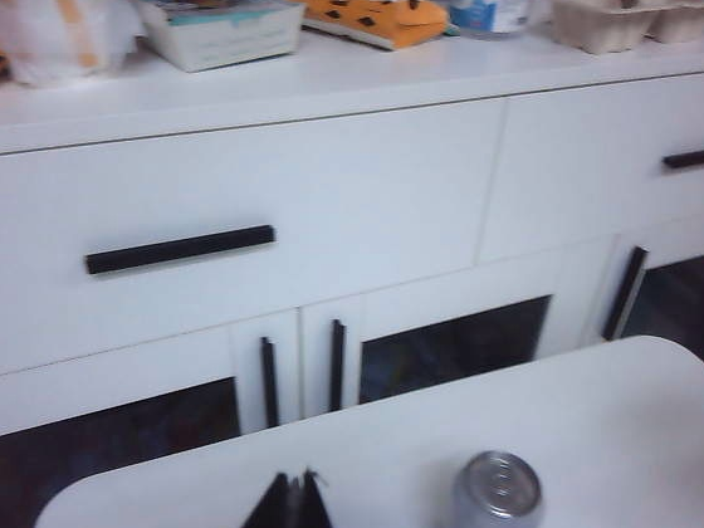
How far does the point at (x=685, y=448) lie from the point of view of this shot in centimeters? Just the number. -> 57.9
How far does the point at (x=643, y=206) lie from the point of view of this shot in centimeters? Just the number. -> 68.1
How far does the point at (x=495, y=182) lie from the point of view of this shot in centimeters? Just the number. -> 57.1
